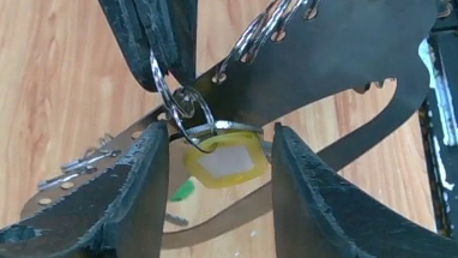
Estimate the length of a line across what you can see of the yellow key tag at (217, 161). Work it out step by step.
Real span ≈ 2.2 cm
Endpoints: (187, 170), (261, 150)
Span in pixels = √((261 − 187)² + (170 − 150)²) = 77 px
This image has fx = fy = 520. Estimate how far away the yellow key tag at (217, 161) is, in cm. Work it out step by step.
Depth = focal length × real span ÷ span in pixels = 520 × 2.2 ÷ 77 = 14.9 cm
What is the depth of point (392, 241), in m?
0.074
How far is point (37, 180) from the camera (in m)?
0.503
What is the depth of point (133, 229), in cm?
9.0
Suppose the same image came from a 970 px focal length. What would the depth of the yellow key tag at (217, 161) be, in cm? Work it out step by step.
Depth = focal length × real span ÷ span in pixels = 970 × 2.2 ÷ 77 = 27.7 cm
